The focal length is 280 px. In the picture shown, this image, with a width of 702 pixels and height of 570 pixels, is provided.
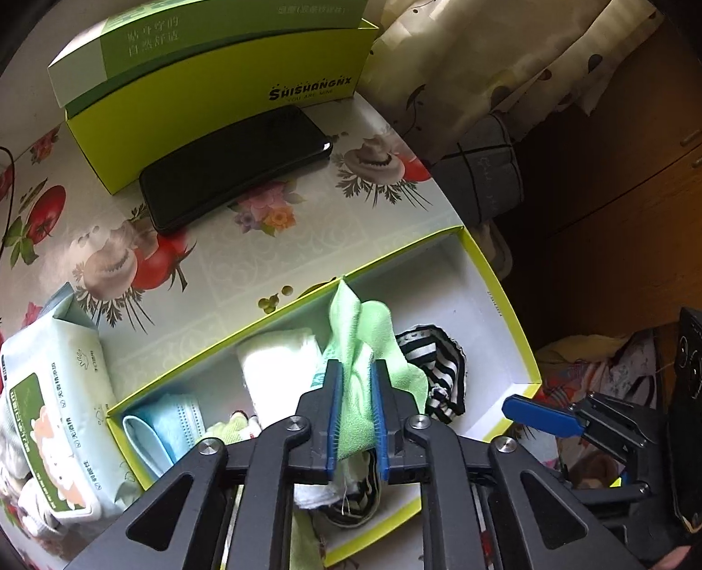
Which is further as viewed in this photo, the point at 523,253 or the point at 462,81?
the point at 523,253

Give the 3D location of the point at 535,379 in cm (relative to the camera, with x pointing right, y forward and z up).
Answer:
(15.5, 18.8, -7.7)

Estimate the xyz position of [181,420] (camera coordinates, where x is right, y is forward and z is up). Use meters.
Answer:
(-0.098, 0.125, -0.077)

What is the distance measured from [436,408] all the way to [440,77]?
354mm

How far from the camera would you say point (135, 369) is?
0.143 metres

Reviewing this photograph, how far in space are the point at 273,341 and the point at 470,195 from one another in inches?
19.49

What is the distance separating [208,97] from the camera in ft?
0.534

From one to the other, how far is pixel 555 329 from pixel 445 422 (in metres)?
0.923

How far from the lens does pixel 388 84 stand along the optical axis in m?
0.261

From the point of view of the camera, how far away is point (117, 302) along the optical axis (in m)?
0.151

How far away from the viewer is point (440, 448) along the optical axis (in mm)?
63

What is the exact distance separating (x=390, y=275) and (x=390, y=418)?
0.451ft

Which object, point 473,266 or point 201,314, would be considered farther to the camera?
point 473,266

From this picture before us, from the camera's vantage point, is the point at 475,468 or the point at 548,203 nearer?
the point at 475,468

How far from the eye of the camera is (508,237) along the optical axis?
0.812 metres

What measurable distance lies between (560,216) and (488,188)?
0.347 metres

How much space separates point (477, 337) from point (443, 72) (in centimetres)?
30.5

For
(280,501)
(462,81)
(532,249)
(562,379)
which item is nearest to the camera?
(280,501)

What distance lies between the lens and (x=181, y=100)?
147 millimetres

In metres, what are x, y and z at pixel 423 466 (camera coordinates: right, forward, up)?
(0.019, 0.061, -0.048)

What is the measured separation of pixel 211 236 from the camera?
0.185 metres

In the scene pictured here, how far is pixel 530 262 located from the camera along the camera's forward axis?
0.791 metres

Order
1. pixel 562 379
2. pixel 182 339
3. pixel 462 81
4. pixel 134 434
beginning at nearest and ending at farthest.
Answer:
pixel 134 434 < pixel 182 339 < pixel 462 81 < pixel 562 379
